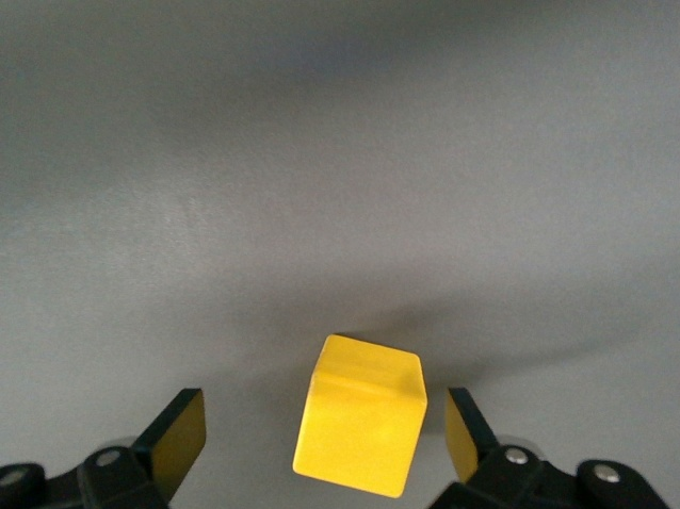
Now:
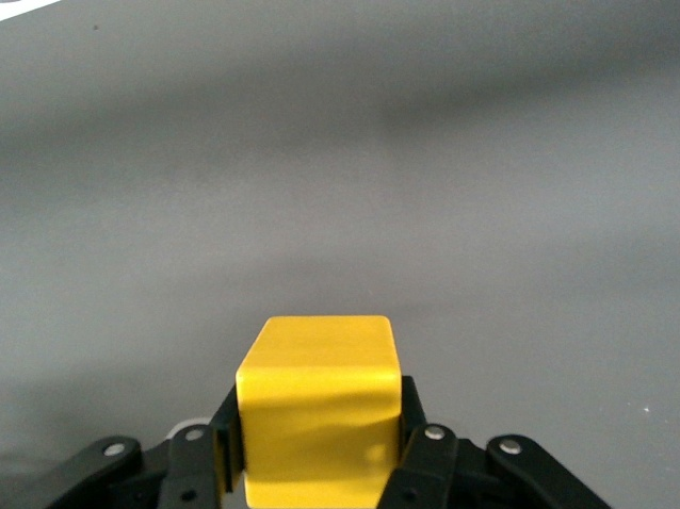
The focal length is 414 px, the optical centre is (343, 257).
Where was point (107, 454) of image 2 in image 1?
on the gripper
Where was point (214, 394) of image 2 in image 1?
out of view
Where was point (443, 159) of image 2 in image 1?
[268, 185]
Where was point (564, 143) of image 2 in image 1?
[471, 132]
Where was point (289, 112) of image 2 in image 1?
[1, 135]
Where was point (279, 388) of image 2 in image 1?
moved
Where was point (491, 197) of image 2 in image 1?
[362, 242]
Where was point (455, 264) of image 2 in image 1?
hidden
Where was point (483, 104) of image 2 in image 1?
[318, 82]
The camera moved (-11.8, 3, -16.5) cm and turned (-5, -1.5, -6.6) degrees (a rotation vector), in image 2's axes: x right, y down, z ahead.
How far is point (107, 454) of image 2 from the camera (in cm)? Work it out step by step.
In image 1: it moves with the camera, so can't triangulate
Depth ≈ 10.4 cm
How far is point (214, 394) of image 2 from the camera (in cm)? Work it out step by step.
In image 1: out of view, so can't triangulate
Depth ≈ 46.4 cm
